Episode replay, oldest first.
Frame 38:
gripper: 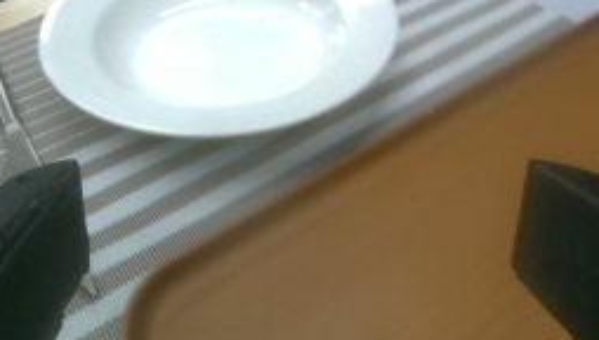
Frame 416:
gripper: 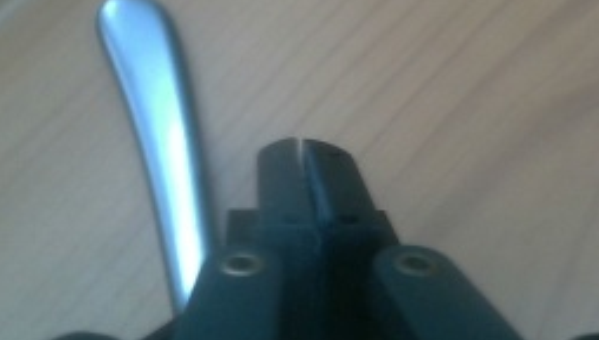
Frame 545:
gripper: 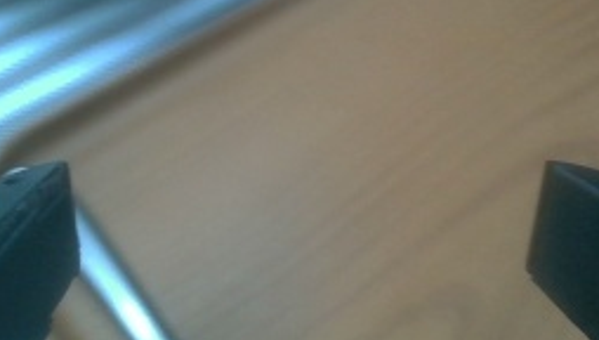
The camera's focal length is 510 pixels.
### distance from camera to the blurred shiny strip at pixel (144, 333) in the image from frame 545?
156 mm

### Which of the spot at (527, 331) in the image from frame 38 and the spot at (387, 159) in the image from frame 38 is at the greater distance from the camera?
the spot at (387, 159) in the image from frame 38

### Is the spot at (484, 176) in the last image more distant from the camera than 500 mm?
no

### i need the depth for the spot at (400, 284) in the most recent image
181 mm

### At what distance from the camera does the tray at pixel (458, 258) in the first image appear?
233 mm

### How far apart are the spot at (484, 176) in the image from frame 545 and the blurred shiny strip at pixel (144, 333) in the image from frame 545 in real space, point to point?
142 mm

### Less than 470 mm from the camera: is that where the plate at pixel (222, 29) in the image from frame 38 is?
yes

